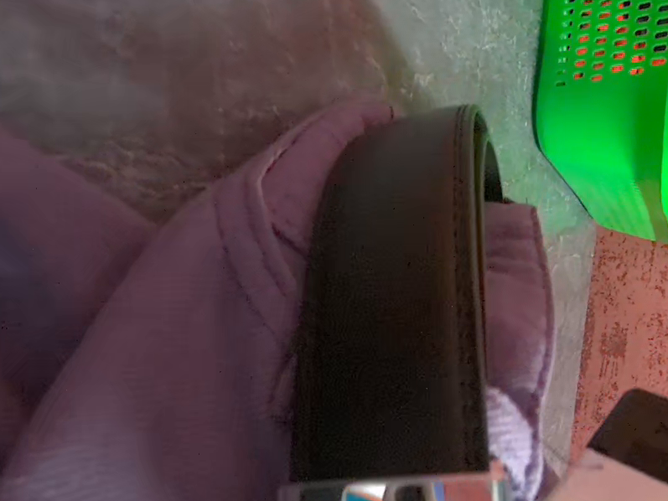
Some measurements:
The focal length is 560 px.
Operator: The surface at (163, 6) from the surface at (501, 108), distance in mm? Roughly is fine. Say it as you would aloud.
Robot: Two hundred forty-seven millimetres
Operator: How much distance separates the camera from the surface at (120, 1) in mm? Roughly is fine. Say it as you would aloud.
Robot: One hundred thirty-eight millimetres
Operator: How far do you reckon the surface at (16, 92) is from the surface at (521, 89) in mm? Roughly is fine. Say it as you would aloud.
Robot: Three hundred twenty-eight millimetres
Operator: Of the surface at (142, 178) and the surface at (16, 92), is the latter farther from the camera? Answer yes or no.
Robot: No
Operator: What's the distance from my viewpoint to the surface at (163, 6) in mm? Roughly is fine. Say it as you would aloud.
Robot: One hundred forty-seven millimetres
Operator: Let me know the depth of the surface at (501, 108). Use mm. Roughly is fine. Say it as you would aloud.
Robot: Three hundred forty-eight millimetres
